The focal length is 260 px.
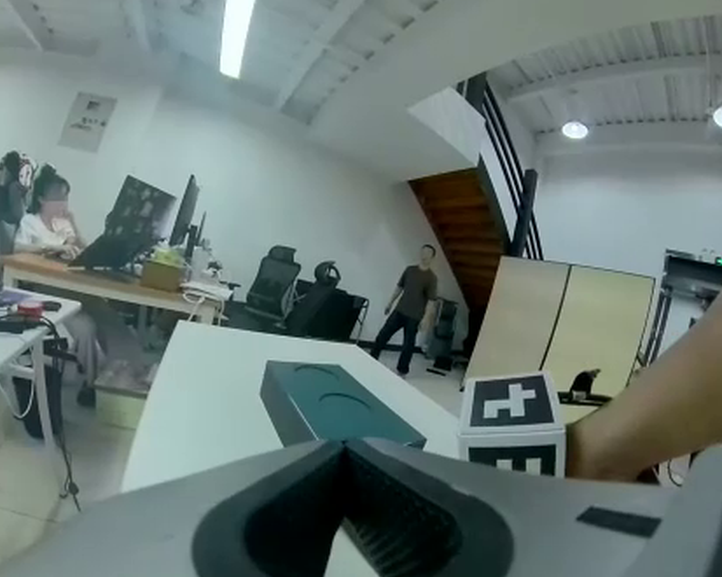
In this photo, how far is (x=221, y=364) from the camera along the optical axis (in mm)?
529

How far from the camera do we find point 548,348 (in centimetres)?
290.6

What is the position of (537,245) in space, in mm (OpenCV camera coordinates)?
(3314, -834, 4486)

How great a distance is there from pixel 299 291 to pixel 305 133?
89.92 inches

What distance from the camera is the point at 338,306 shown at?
142.80 inches

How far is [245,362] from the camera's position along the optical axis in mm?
581

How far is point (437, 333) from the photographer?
5.218 meters

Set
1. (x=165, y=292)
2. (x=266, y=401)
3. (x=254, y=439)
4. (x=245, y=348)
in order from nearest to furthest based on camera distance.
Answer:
(x=254, y=439) < (x=266, y=401) < (x=245, y=348) < (x=165, y=292)

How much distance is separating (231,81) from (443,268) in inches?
193.20

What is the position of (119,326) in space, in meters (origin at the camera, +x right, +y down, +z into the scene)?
(-1.682, 0.242, 1.424)

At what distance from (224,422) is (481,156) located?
13.225 feet

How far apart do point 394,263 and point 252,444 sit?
4509mm

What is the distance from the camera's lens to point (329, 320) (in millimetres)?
3587

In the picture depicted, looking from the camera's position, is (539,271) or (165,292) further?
(539,271)

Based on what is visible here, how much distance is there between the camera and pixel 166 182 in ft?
8.476

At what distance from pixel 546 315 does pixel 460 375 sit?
2040mm

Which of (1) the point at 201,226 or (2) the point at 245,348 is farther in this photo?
(1) the point at 201,226

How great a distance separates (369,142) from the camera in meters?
3.241

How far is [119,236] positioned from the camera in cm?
89.7

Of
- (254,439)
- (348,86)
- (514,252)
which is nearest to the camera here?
(254,439)

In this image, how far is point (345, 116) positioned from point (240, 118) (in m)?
1.387

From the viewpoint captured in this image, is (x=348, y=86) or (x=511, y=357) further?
(x=511, y=357)

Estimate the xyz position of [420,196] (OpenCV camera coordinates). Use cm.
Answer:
(109.3, -168.8, 470.0)
